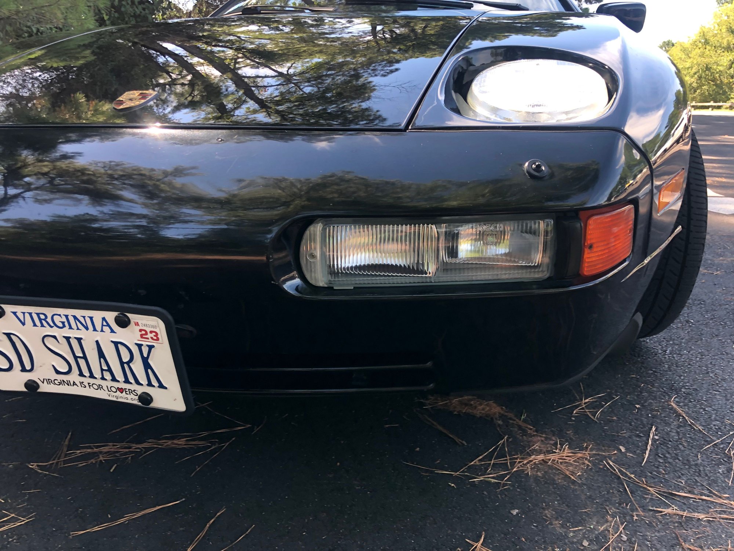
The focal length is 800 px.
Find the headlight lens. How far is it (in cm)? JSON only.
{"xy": [425, 251], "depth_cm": 143.5}
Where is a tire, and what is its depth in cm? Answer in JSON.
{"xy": [679, 254], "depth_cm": 197.4}
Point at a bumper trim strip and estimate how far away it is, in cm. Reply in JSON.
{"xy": [654, 252], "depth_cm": 162.9}
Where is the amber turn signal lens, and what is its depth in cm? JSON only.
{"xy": [606, 238], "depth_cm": 145.3}
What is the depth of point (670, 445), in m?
1.807
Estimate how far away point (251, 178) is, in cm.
142.8
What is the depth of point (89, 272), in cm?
145.6
